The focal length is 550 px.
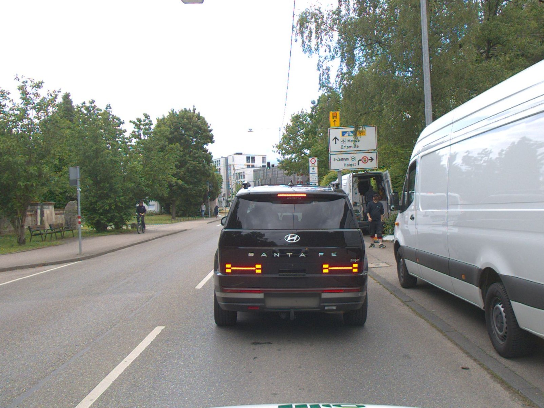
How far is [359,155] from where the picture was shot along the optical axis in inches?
896

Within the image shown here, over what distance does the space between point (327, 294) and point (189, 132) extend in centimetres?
5717

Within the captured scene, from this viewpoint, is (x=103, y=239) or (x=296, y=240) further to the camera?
(x=103, y=239)

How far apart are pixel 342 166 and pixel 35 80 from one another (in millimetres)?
12511

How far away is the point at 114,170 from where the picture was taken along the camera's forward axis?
105ft

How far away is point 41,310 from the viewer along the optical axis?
8.60 metres

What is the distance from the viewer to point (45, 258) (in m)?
18.5

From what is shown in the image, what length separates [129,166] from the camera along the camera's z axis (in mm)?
32084

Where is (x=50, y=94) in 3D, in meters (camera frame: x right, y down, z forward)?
(-9.00, -4.27, 22.70)

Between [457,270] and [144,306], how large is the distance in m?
4.54

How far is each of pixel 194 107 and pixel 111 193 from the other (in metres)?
30.5

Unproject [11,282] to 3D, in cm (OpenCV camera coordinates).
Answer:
(-608, 175, 1308)

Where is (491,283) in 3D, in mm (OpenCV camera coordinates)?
(2343, 806, 5793)

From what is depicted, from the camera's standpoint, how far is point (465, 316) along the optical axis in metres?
7.04

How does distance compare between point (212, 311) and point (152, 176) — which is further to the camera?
point (152, 176)

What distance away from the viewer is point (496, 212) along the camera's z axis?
532cm

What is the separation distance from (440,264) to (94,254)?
15339 millimetres

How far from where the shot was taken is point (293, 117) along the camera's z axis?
62449 mm

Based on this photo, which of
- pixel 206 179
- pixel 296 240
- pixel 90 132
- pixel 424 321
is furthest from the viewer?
pixel 206 179

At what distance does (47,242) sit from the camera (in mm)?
26605

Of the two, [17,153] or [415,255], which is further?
[17,153]

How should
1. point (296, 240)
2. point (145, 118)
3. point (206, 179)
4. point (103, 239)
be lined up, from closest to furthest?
point (296, 240) → point (103, 239) → point (145, 118) → point (206, 179)

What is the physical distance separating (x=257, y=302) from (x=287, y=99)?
69.1ft
